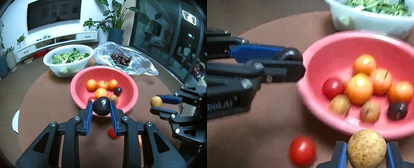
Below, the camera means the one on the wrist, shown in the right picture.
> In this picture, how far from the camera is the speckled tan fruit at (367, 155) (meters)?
Somewhere near 0.100 m.
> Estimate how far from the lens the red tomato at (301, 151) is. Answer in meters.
It's 0.195 m away.
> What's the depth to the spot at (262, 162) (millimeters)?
Roughly 226 mm from the viewpoint.
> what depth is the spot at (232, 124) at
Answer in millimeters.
Close to 270 mm.
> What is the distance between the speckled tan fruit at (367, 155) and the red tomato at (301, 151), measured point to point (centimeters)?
The distance is about 10.8 cm.
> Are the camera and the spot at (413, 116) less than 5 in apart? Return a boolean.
False
